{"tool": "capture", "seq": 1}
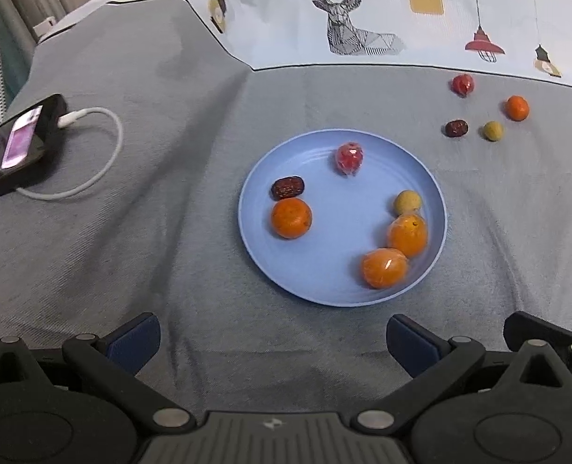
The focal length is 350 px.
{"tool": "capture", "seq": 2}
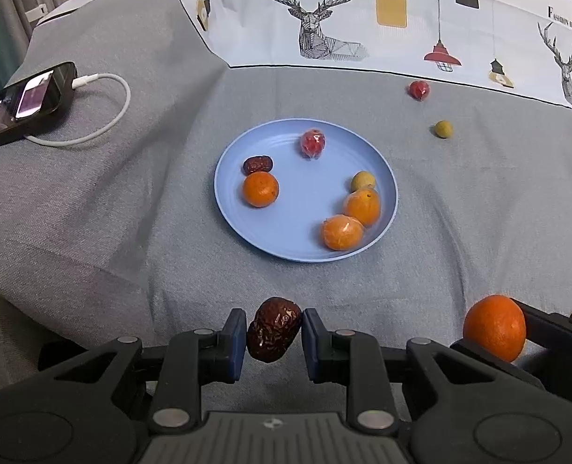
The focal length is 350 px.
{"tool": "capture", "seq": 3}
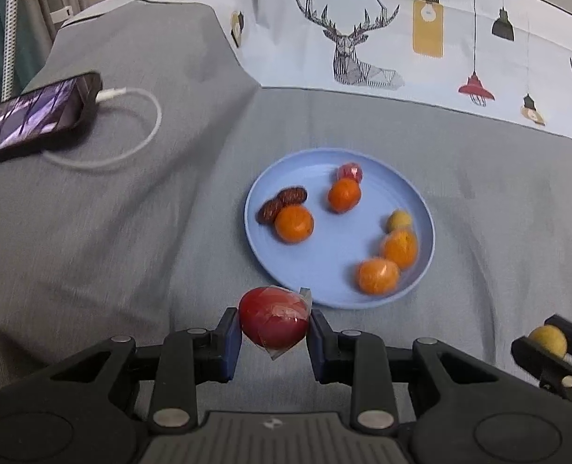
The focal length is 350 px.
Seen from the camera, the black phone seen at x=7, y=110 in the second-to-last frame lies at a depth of 206 millimetres.
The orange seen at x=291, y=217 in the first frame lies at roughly 313 millimetres from the camera.
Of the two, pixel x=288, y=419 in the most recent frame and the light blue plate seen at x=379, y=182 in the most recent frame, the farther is the light blue plate seen at x=379, y=182 in the most recent frame.
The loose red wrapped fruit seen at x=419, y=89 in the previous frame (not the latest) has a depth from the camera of 489 millimetres.
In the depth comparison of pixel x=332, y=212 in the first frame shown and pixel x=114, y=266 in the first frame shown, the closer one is pixel x=114, y=266 in the first frame shown.
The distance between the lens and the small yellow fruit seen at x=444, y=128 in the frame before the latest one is 453 millimetres.
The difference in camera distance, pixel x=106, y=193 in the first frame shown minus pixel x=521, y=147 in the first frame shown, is -163 millimetres.
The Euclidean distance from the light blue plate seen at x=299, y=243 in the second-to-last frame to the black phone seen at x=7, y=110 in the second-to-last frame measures 305 millimetres.
